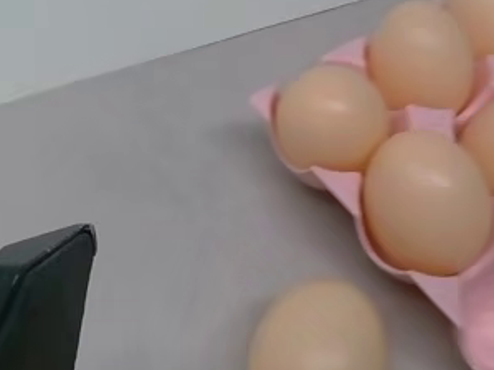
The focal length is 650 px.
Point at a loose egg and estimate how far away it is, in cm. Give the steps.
Position in the image: (316, 365)
Opposite edges: (248, 367), (387, 367)
Apparent size = 387 - 248 = 139 px
Actual size ≈ 3.7 cm
Distance = focal length * actual size / apparent size = 650 * 3.7 / 139 = 17.3 cm
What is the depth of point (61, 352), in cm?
8.6
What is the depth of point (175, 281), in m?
0.202
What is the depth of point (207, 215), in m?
0.218
